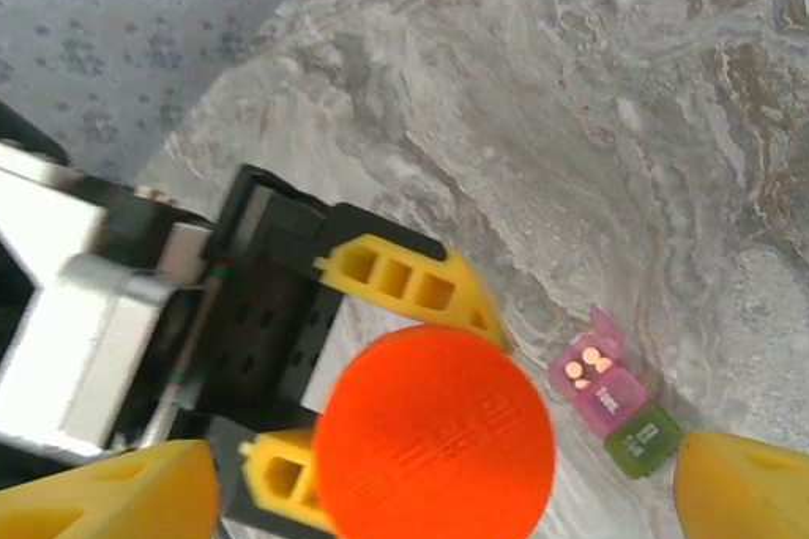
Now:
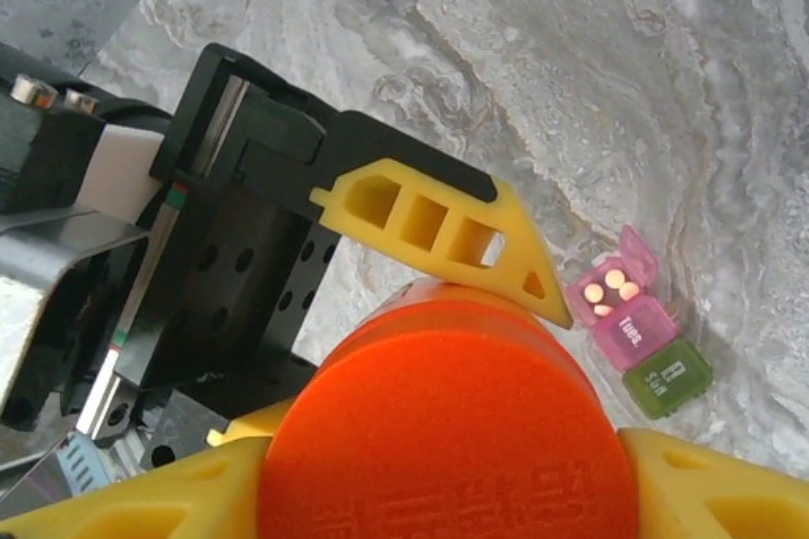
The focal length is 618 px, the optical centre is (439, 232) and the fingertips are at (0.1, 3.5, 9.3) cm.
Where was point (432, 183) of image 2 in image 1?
[400, 249]
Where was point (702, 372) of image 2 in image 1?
[674, 433]
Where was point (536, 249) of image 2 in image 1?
[479, 294]
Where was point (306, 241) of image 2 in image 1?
[312, 310]
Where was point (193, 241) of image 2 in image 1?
[231, 302]
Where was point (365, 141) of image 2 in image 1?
[352, 222]
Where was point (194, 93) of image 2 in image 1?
[232, 198]
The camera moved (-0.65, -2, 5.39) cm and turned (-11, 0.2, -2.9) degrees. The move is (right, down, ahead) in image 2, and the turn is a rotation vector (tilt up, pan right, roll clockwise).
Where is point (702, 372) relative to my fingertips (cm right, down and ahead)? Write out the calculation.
In image 1: (674, 433)
Lens distortion: small
Corrected for the turn = (674, 433) rotated by (11, -0.2, 2.9) degrees = (654, 319)
Shift in y = 319 − 372 = -53 px
Pixels from centre = 319 − 232 = 87 px
Depth = (focal length × move down − pixels from centre × move ahead) / shift = (618 × (-2) − 87 × 5.39) / (-53) = (-1236 − 468.93) / (-53) = -1704.93 / (-53) = 32.2 cm
Right of the camera ≈ 13.9 cm
Down from the camera ≈ 7.4 cm
Offset = (right, down, depth) − fingertips = (13.9, 7.4, 32.2) − (0.1, 3.5, 9.3) = (13.8, 3.9, 22.9) cm
Between the fingers? no
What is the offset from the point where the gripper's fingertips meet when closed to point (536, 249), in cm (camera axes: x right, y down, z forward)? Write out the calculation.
In image 1: (479, 294)
Lens distortion: small
Corrected for the turn = (479, 294) rotated by (11, -0.2, 2.9) degrees = (477, 177)
Shift in y = 177 − 249 = -72 px
Pixels from centre = 177 − 232 = -55 px
Depth = (focal length × move down − pixels from centre × move ahead) / shift = (618 × (-2) − (-55) × 5.39) / (-72) = (-1236 − (-296.45)) / (-72) = -939.55 / (-72) = 13.0 cm
Right of the camera = (x − centre x) × depth / focal length = (536 − 439) × 13.0 / 618 = 2.0 cm
Down from the camera = (y − centre y) × depth / focal length = (249 − 232) × 13.0 / 618 = 0.4 cm
Offset = (right, down, depth) − fingertips = (2.0, 0.4, 13.0) − (0.1, 3.5, 9.3) = (1.9, -3.1, 3.7) cm
Between the fingers? no
